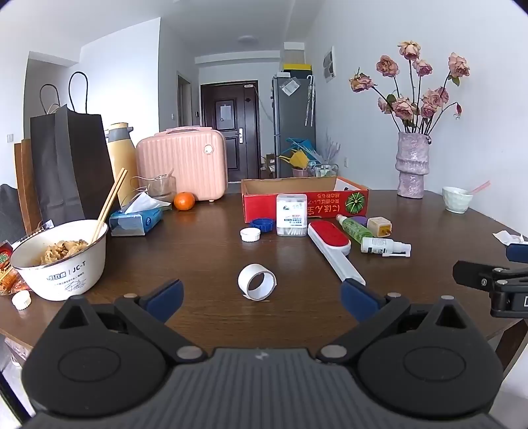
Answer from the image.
true distance the cotton swab box located at (292, 214) to the blue cap located at (263, 224) ... 8.6 cm
true distance the yellowish plug cube located at (379, 226) to the green bottle located at (355, 227) ... 5.8 cm
true distance the white spray bottle located at (384, 246) to the white cap located at (250, 234) ... 26.7 cm
deeper object, the green bottle located at (355, 227) vs the white spray bottle located at (384, 246) ... the green bottle
the cotton swab box located at (292, 214) width estimate ... 6.5 cm
